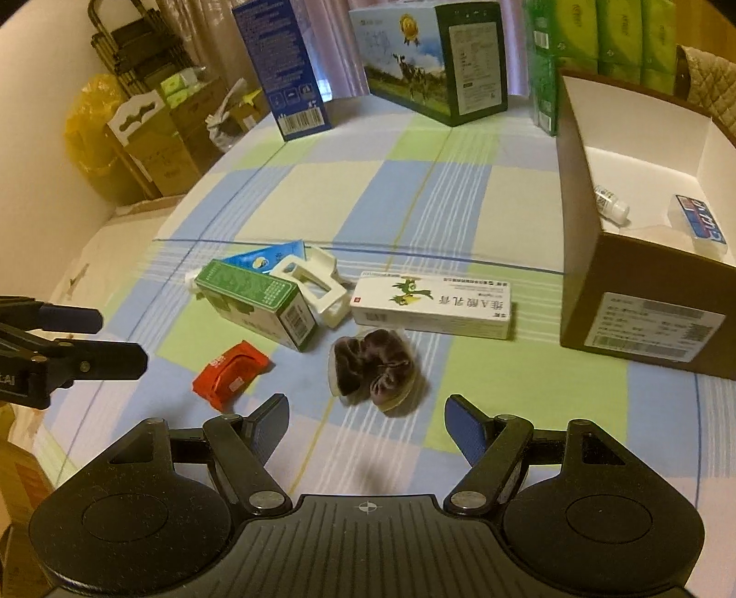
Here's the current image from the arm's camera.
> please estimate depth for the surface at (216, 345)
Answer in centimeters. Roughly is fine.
32 centimeters
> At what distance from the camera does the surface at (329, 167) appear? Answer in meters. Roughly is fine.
0.47 meters
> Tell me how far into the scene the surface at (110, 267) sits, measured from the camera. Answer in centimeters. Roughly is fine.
104 centimeters
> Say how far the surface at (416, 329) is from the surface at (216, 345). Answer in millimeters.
196 millimeters
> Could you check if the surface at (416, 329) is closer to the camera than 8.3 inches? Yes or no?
No
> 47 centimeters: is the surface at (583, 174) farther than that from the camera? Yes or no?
No
